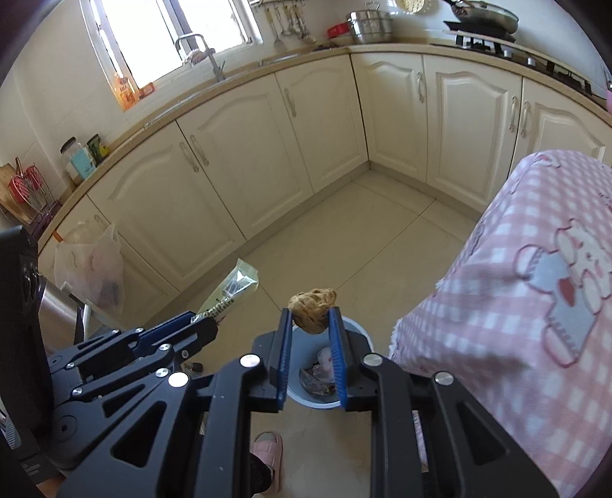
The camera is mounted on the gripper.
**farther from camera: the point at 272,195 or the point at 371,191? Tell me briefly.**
The point at 371,191, it's more distant.

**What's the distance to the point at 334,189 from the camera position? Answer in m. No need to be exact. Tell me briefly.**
Approximately 1.32 metres.

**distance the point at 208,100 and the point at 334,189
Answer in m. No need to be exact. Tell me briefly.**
I'd say 0.86 metres.

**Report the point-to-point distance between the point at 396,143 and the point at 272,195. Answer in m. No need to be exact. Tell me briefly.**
Approximately 0.70 metres.

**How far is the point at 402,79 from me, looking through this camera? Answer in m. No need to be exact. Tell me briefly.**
0.75 metres.

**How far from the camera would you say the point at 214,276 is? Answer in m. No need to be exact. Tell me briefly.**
That's 1.14 metres.

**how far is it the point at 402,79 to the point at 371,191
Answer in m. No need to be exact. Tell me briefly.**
Close to 0.65 metres.

